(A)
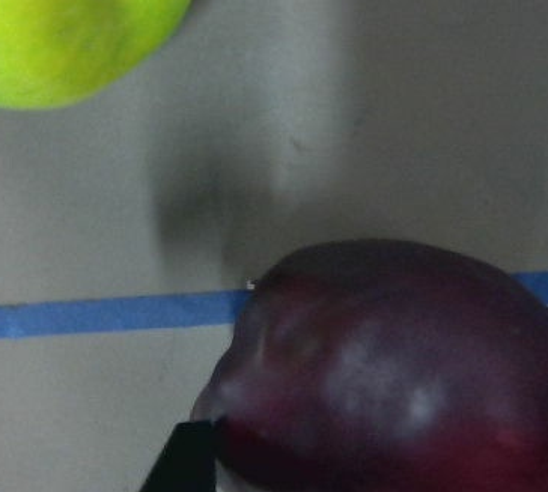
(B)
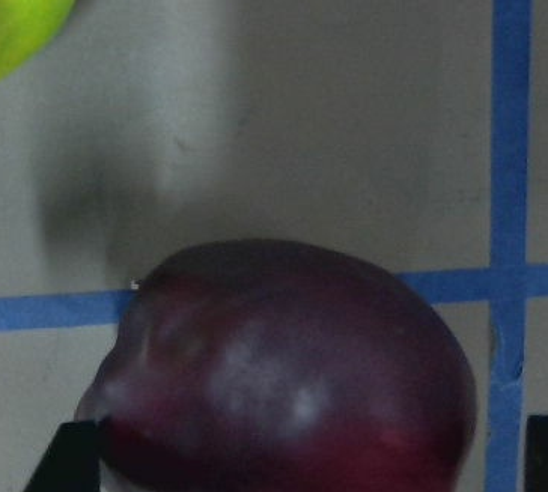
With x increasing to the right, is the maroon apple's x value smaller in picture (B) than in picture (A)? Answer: yes
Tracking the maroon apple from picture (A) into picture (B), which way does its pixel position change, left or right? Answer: left
